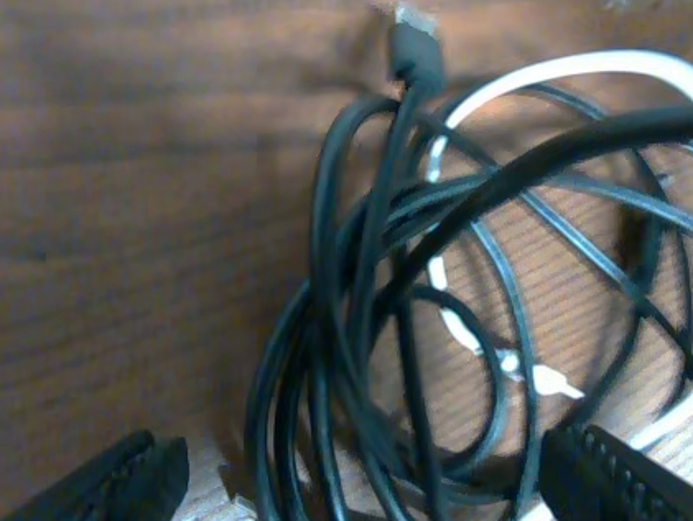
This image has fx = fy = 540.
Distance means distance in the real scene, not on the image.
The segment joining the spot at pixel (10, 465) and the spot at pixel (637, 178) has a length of 21.3 cm.
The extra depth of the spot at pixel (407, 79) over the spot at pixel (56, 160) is 3.6 cm.
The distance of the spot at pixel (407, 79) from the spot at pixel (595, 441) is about 11.4 cm.
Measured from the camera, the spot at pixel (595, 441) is 8.0 cm away.
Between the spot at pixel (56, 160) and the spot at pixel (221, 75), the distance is 4.5 cm.
